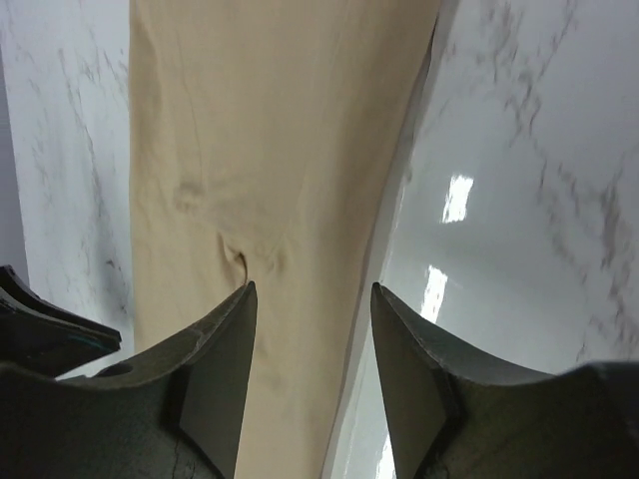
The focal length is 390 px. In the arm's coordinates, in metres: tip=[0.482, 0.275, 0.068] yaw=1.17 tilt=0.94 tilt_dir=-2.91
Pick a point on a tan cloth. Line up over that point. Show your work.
Tan cloth: at (270, 102)
Where the gripper would land: (381, 269)
Offset right in the image ≈ -0.065 m
Offset up in the image ≈ 0.084 m
Image right, in the arm's axes = (cos(yaw), sin(yaw)) = (cos(1.17), sin(1.17)) = (0.390, 0.921)
Image up, in the arm's axes = (-sin(yaw), cos(yaw)) = (-0.921, 0.390)
Move = offset right × image right + offset up × image up = -0.065 × (0.390, 0.921) + 0.084 × (-0.921, 0.390) = (-0.103, -0.027) m
New position = tip + move = (0.482, 0.275) + (-0.103, -0.027) = (0.379, 0.248) m
Length of the move = √((-0.103)² + (-0.027)²) = 0.106 m
Lined up already (within 0.02 m)? 0.106 ≥ 0.02, so no
